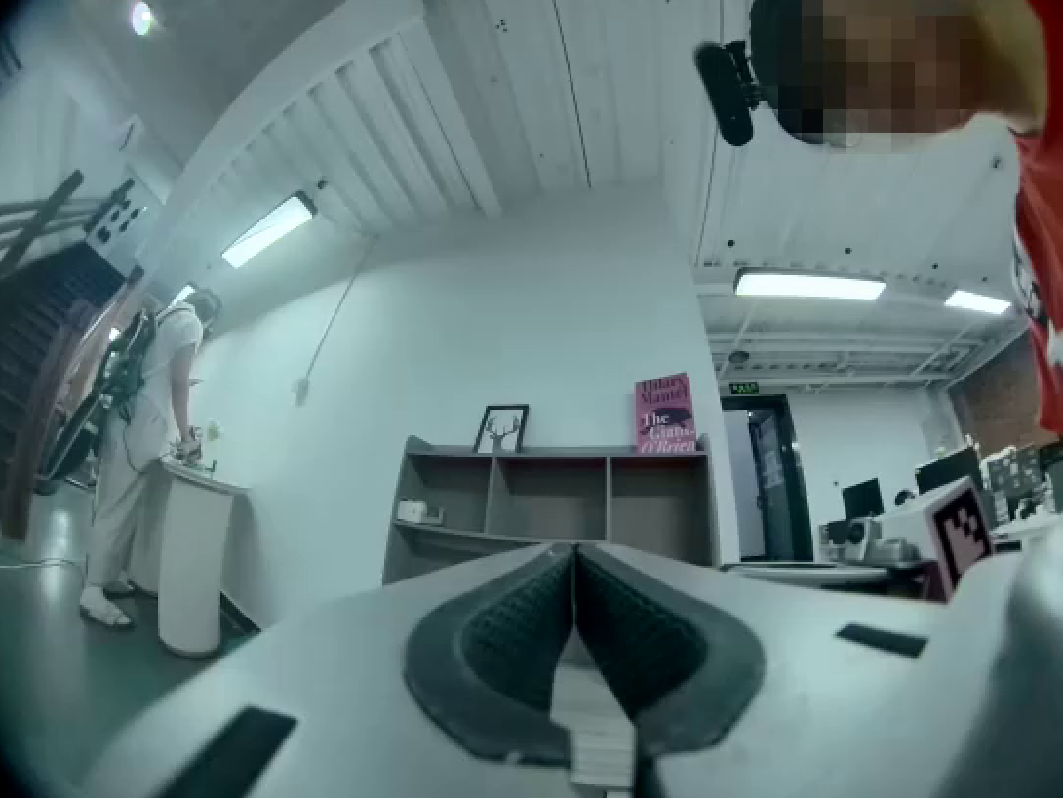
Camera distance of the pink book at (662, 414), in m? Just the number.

0.795

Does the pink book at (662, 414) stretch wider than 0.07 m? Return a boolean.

true

